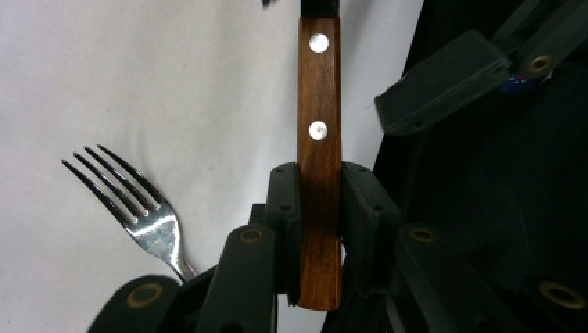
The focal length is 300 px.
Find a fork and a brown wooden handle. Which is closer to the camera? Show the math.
Fork: pixel (150, 225), depth ~ 15.2 cm
Brown wooden handle: pixel (319, 65), depth ~ 8.1 cm
Depths: 8.1 < 15.2
Closer: brown wooden handle
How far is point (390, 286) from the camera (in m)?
0.067
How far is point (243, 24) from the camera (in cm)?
15.8
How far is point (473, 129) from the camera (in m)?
0.208
